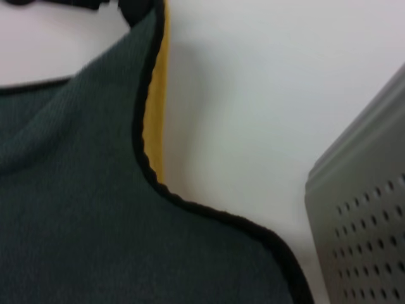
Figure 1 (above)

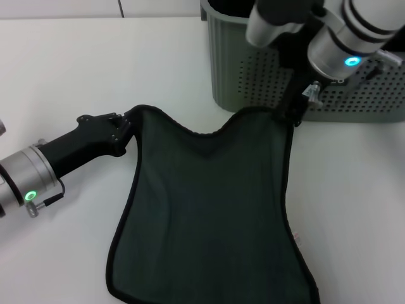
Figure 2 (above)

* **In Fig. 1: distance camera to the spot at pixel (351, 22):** 35.1 centimetres
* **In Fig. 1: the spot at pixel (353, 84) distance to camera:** 32.8 centimetres
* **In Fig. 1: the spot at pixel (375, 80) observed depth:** 32.9 centimetres
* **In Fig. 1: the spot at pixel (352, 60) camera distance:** 33.7 centimetres
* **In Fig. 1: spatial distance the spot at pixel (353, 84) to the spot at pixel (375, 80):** 1.9 centimetres
